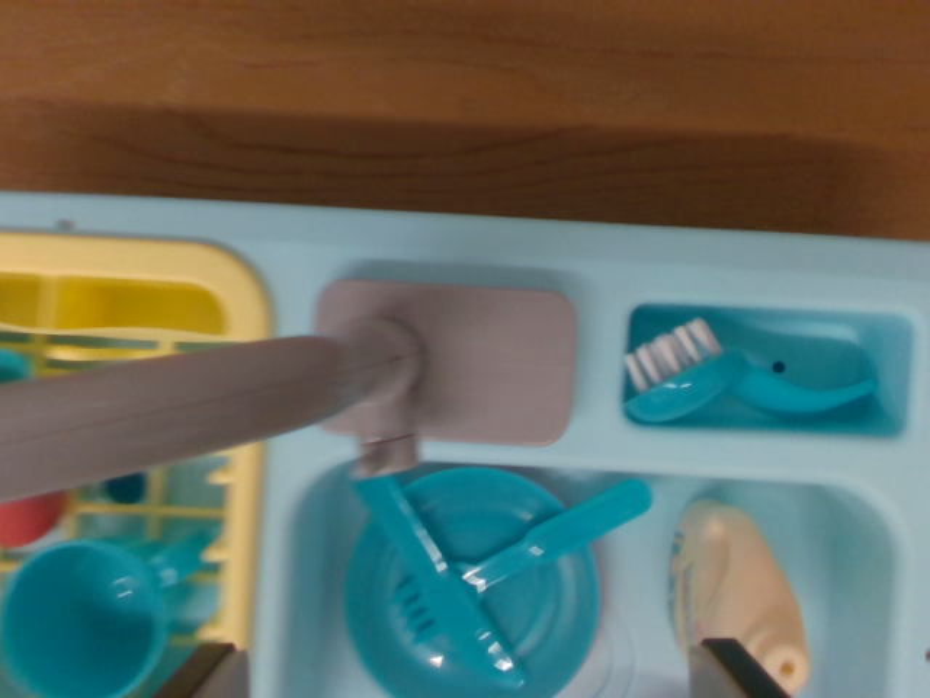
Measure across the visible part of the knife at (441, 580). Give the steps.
Physical size ~ 1.5 cm
Edge pixels: (423, 593), (455, 571)
Apparent size = sqrt((455 - 423)**2 + (593 - 571)**2) = 39 px
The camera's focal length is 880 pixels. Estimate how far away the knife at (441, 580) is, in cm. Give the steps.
Depth = focal length * physical size / apparent size = 880 * 1.5 / 39 = 33.8 cm
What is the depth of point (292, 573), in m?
0.301
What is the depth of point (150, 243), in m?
0.290
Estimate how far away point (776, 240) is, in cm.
29.1
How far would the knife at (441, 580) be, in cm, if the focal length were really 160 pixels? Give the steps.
Depth = focal length * physical size / apparent size = 160 * 1.5 / 39 = 6.2 cm
